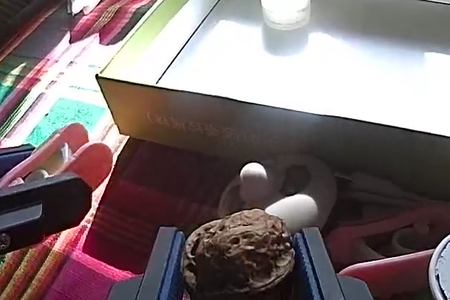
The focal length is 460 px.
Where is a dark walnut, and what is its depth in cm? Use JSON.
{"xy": [239, 259], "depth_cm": 10.1}
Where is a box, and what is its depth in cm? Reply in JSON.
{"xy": [399, 86], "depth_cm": 20.4}
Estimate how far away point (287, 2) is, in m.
0.238
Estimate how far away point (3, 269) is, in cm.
16.7
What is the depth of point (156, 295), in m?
0.089
